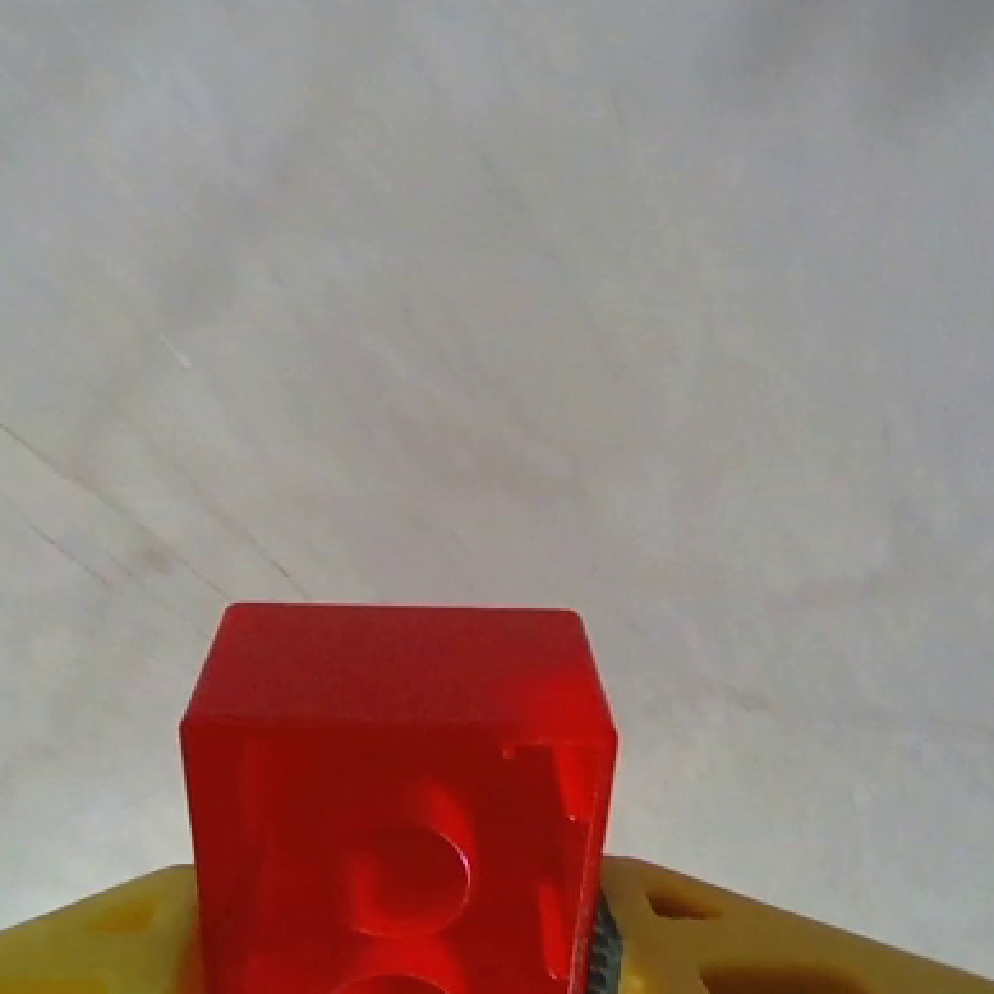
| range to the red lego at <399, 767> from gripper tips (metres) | 0.028 |
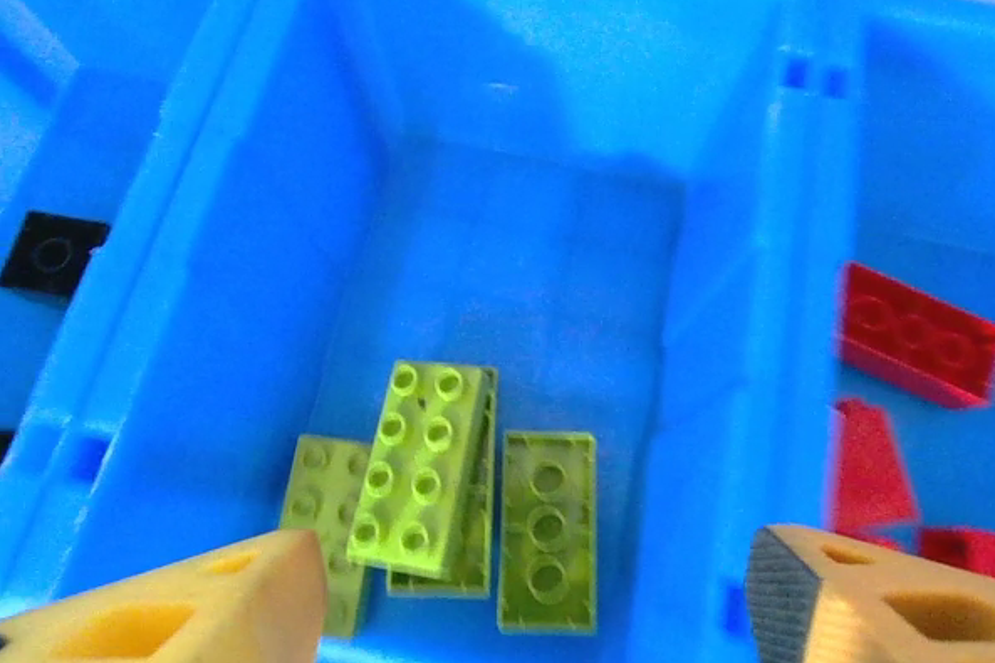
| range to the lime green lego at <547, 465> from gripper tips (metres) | 0.139 |
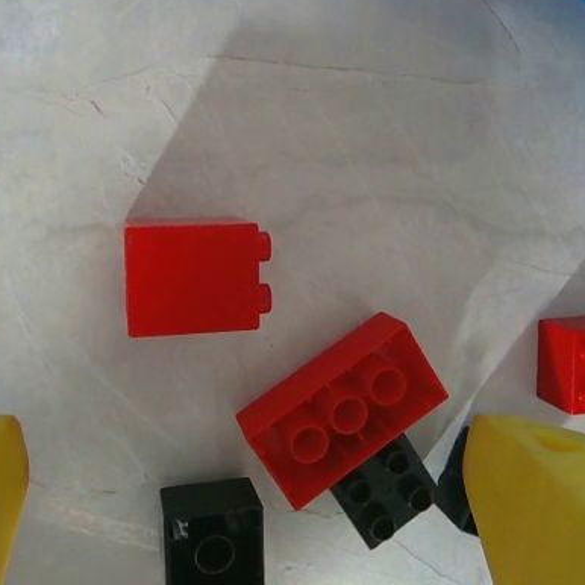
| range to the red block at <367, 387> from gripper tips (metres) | 0.112 |
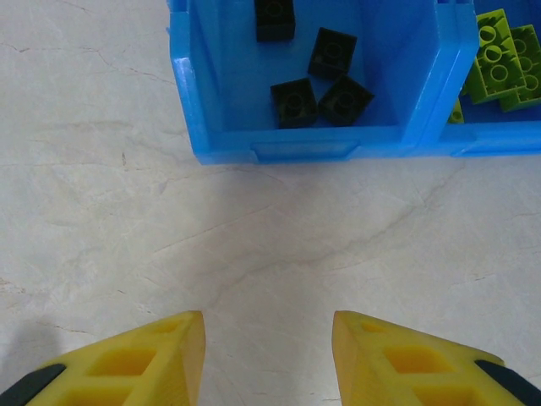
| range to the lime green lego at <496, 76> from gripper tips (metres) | 0.279 |
